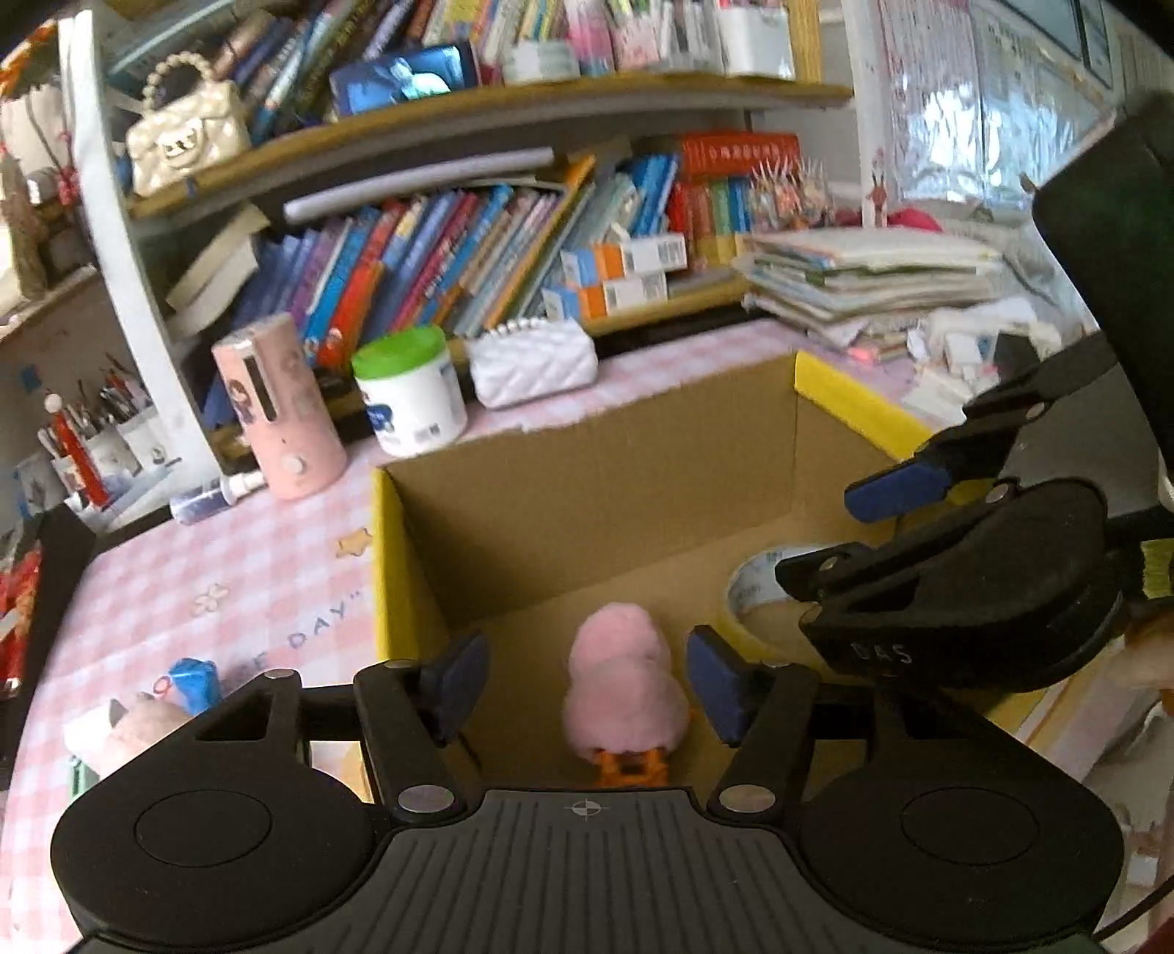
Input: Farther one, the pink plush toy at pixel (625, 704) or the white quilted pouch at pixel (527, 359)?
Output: The white quilted pouch
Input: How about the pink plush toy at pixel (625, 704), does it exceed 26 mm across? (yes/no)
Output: Yes
